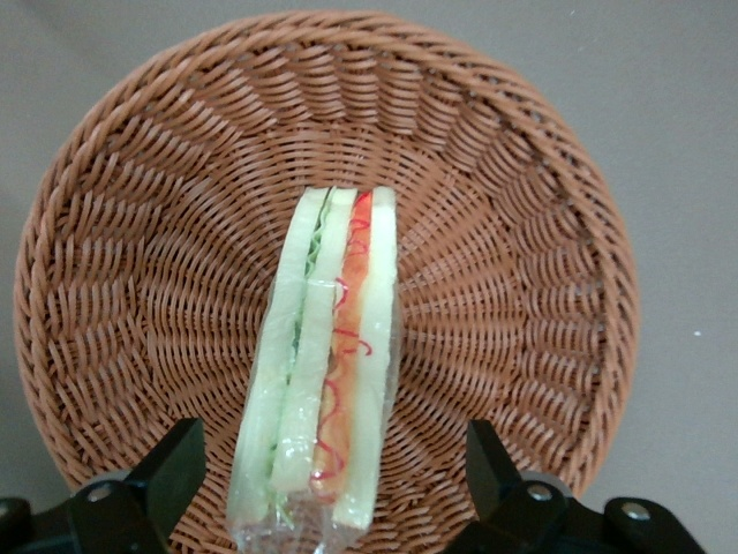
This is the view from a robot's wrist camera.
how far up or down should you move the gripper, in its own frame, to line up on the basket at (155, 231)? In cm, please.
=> 6.6 centimetres up
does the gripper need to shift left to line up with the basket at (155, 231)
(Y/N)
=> Y
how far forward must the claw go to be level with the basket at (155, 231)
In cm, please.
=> 9.3 centimetres
